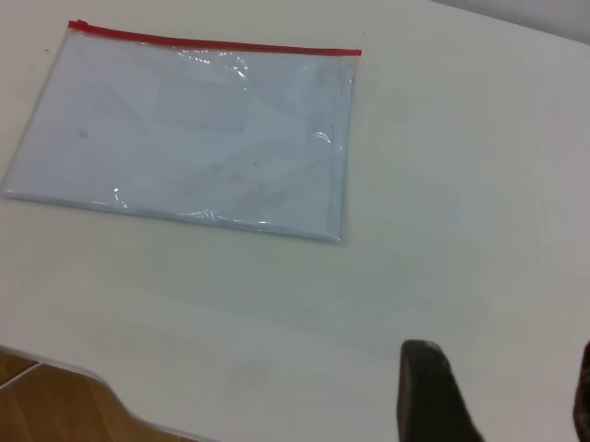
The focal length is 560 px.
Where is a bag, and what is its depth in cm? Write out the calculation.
Pixel: (184, 138)
Endpoints: (33, 113), (346, 146)
Size in the image = √((346 − 33)² + (146 − 113)²) = 315 px
Actual size ≈ 31.4 cm
Distance = focal length × actual size / size in the image = 560 × 31.4 / 315 = 55.8 cm
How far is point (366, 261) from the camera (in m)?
0.52
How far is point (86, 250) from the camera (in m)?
0.49
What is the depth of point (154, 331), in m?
0.47
